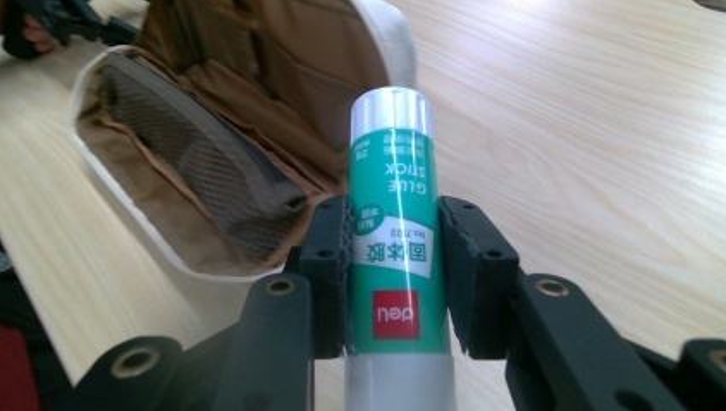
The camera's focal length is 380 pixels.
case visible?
yes
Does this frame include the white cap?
yes
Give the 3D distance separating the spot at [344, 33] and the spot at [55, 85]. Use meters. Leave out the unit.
0.297
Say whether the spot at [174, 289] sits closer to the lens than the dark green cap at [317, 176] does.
no dark green cap in this image
